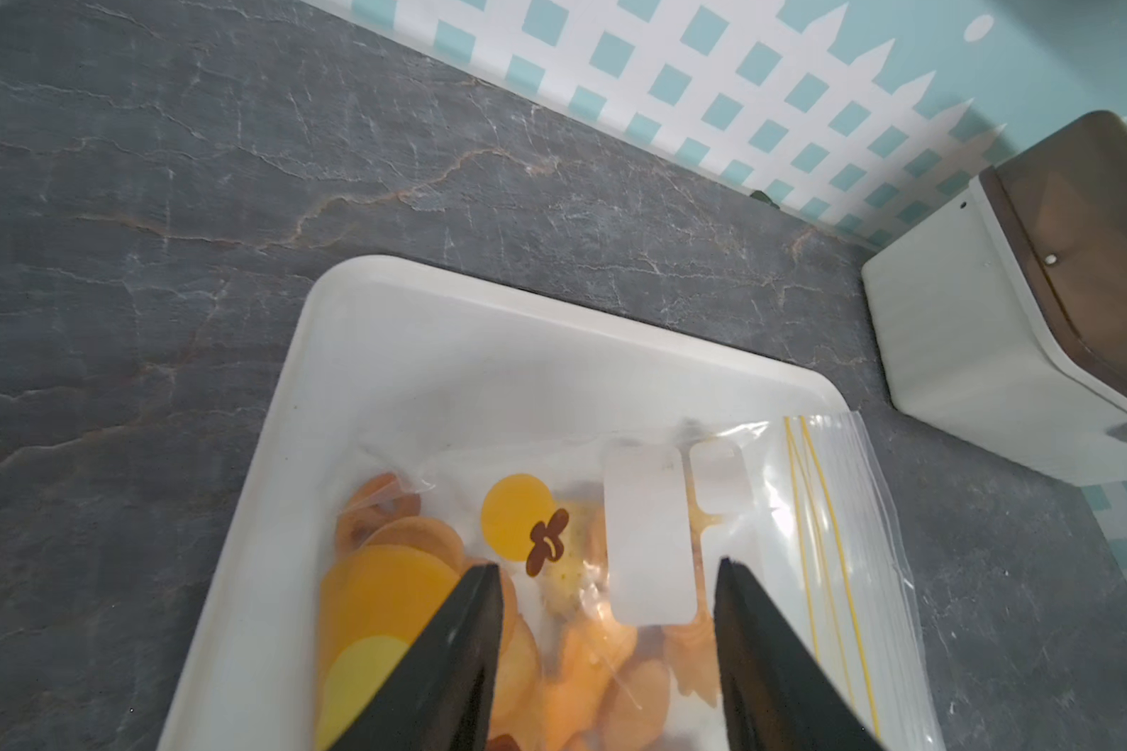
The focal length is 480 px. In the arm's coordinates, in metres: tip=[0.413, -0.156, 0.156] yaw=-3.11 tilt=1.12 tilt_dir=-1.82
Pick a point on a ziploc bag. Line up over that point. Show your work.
Ziploc bag: pixel (618, 679)
Going straight down, the gripper lands at: (438, 624)
Error right in the picture ≈ 0.080 m
Error up in the picture ≈ -0.019 m
Picture right, in the arm's axes = (cos(yaw), sin(yaw)) = (cos(-3.11), sin(-3.11)) = (-1.000, -0.032)
Picture up, in the arm's axes = (-sin(yaw), cos(yaw)) = (0.032, -1.000)
Move = error right × picture right + error up × picture up = 0.080 × (-1.000, -0.032) + (-0.019) × (0.032, -1.000) = (-0.081, 0.016) m
New position = tip + move = (0.413, -0.156) + (-0.081, 0.016) = (0.332, -0.140) m
Length of the move = √((-0.081)² + 0.016²) = 0.083 m
Lined up before the move (within 0.02 m)? 0.083 ≥ 0.02, so no
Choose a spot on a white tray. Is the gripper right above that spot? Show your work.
White tray: pixel (434, 357)
Going straight down, the gripper lands at: (438, 624)
Error right in the picture ≈ -0.023 m
Error up in the picture ≈ 0.112 m
Picture right, in the arm's axes = (cos(yaw), sin(yaw)) = (cos(-3.11), sin(-3.11)) = (-1.000, -0.032)
Picture up, in the arm's axes = (-sin(yaw), cos(yaw)) = (0.032, -1.000)
Move = error right × picture right + error up × picture up = -0.023 × (-1.000, -0.032) + 0.112 × (0.032, -1.000) = (0.027, -0.111) m
New position = tip + move = (0.413, -0.156) + (0.027, -0.111) = (0.440, -0.267) m
Length of the move = √(0.027² + (-0.111)²) = 0.114 m
Lined up (within 0.02 m)? 0.114 ≥ 0.02, so no
